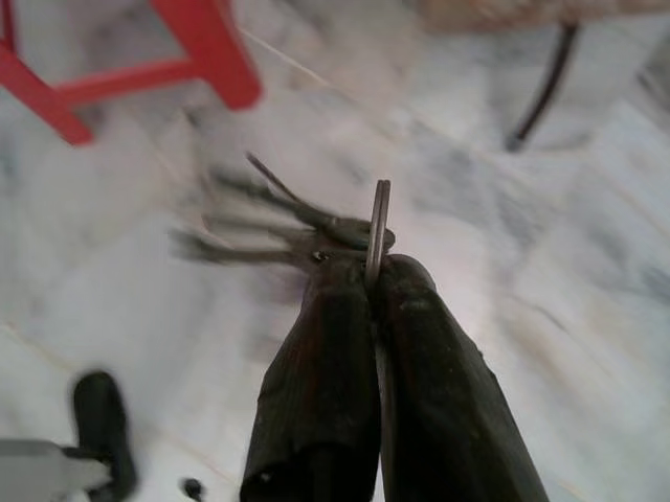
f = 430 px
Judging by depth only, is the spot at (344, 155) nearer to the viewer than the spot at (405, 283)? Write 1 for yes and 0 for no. 0
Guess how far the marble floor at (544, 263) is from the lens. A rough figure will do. Somewhere near 66 cm.
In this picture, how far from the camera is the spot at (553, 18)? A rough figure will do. Somewhere near 41 cm.
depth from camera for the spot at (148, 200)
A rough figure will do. Roughly 69 cm.
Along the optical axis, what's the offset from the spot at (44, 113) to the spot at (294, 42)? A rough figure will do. 11 cm farther.
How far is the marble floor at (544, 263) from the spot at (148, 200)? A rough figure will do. Best guess: 64 cm.
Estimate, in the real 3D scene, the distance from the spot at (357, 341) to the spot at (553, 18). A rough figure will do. About 48 cm apart.
